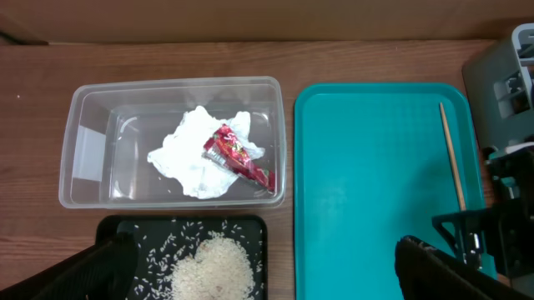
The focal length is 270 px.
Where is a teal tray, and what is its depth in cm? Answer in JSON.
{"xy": [375, 182], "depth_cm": 46.1}
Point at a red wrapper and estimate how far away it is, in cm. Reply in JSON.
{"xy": [225, 152], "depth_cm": 42.9}
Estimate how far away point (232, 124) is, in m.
0.472
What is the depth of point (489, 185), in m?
0.450
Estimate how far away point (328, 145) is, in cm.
47.8
